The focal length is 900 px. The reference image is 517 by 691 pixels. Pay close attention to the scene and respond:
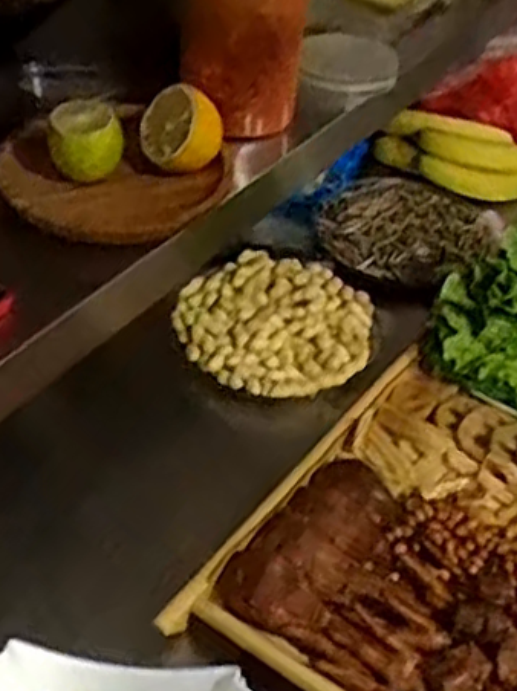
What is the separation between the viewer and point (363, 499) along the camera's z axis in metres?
0.642

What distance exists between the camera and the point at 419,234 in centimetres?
89.7

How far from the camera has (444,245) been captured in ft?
2.914

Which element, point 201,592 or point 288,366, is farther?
point 288,366

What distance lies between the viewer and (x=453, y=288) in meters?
0.738

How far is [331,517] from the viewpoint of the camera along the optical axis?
0.632 metres

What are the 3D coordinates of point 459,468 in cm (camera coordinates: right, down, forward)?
(15.2, 9.4, 67.3)

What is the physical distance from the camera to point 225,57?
2.112 ft

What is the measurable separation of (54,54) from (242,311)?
0.323m

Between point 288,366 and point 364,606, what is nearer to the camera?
point 364,606

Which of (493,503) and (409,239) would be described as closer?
(493,503)

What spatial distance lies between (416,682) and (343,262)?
430mm

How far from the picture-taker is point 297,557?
607 millimetres

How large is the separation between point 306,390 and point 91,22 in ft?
1.366

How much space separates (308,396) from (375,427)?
0.074m

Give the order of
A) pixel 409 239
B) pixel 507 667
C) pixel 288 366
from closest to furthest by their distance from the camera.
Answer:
pixel 507 667 < pixel 288 366 < pixel 409 239

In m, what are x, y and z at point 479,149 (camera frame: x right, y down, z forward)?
(0.231, -0.201, 0.983)

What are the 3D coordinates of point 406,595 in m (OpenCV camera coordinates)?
(0.100, 0.170, 0.594)

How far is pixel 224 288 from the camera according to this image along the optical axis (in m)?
0.812

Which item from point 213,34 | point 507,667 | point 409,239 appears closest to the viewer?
point 507,667

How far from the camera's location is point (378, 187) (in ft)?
3.133

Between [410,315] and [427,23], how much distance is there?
270mm

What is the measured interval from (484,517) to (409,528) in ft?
0.191
